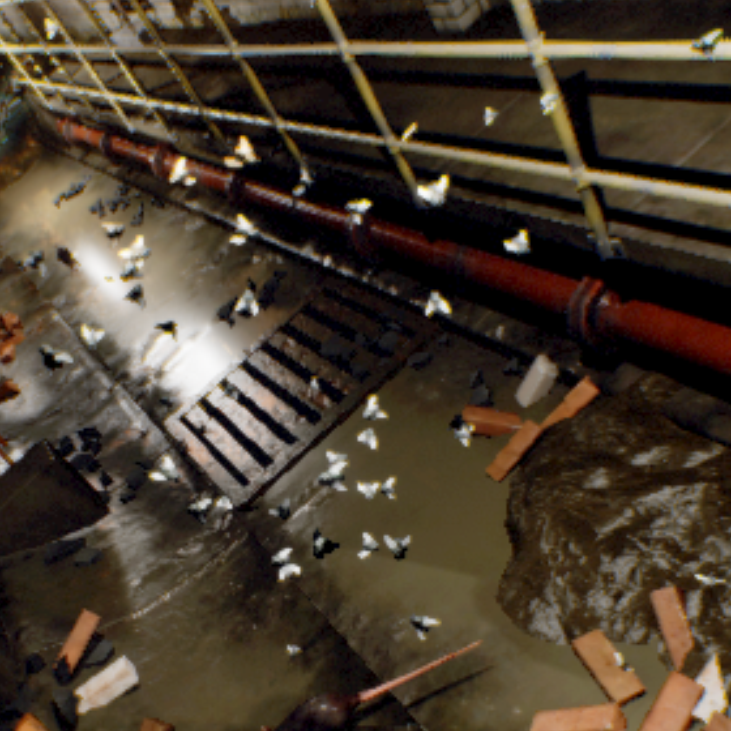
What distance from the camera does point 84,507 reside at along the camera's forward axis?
16.5 feet

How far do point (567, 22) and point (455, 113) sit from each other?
2.38 feet

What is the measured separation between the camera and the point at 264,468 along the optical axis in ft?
16.4

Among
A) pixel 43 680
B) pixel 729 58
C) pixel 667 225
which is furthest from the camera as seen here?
pixel 43 680

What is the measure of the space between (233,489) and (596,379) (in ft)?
7.03

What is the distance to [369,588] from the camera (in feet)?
12.8

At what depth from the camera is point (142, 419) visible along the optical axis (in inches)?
233

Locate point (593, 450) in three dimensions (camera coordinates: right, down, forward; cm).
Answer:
(98, 40, 378)

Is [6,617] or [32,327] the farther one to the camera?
[32,327]

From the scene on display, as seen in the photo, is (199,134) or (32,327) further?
(32,327)

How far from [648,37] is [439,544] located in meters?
2.47

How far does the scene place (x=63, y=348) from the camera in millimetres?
7599

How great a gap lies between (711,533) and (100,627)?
295 centimetres

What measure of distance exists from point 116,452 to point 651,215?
3.86 m

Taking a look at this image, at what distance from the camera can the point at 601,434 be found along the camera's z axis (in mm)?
3809

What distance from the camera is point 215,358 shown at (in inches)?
249

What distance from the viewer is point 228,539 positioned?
14.6ft

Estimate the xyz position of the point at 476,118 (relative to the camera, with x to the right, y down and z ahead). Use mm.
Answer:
(521, -1174, 4584)

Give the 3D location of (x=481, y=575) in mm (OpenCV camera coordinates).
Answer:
(504, 945, 3652)

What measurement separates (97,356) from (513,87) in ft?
14.4

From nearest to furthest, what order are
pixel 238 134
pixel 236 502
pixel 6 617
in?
pixel 6 617 < pixel 236 502 < pixel 238 134

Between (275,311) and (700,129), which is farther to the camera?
(275,311)

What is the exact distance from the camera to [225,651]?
3.79m
